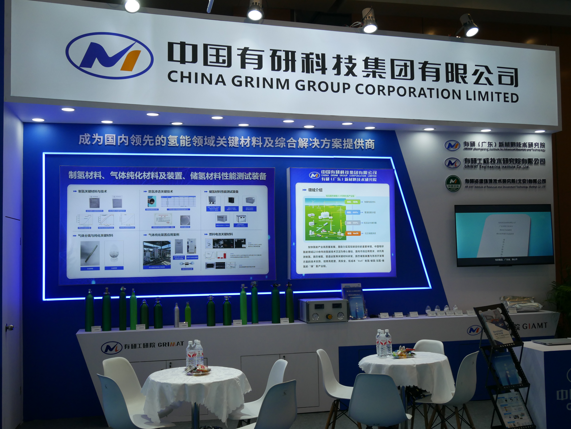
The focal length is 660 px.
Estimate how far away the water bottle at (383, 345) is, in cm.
563.9
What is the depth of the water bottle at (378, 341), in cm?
571.8
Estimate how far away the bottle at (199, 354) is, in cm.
516.6
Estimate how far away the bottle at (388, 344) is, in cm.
571.2
